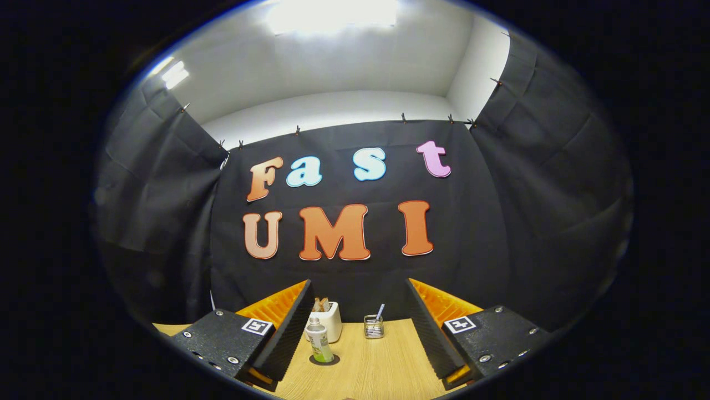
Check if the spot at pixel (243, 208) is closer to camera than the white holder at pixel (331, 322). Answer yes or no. no
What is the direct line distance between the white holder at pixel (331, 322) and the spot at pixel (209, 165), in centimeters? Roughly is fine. Looks like 161 centimeters.
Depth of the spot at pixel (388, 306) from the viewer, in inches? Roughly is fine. The depth is 27 inches.
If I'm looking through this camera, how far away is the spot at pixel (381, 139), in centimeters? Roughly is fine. I'd estimate 107 centimeters.
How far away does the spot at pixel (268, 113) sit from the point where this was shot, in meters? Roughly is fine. It's 1.92 meters away.
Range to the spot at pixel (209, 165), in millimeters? I'd say 1137 millimeters.
